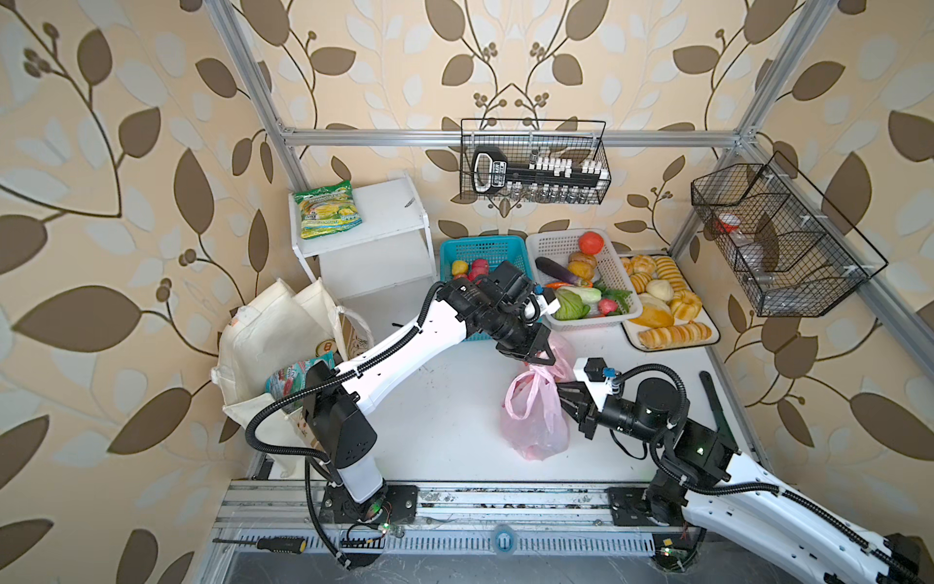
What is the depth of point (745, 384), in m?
0.951
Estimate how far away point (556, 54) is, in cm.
80.0
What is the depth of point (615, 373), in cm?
56.9
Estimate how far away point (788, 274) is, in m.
0.758
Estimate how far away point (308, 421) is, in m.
0.484
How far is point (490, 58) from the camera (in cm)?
80.8
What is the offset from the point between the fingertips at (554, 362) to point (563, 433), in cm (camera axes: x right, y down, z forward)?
1.6, 13.5, -0.7
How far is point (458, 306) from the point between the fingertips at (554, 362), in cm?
27.1
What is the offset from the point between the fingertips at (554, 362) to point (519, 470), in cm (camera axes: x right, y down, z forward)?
-5.4, 27.1, 11.9
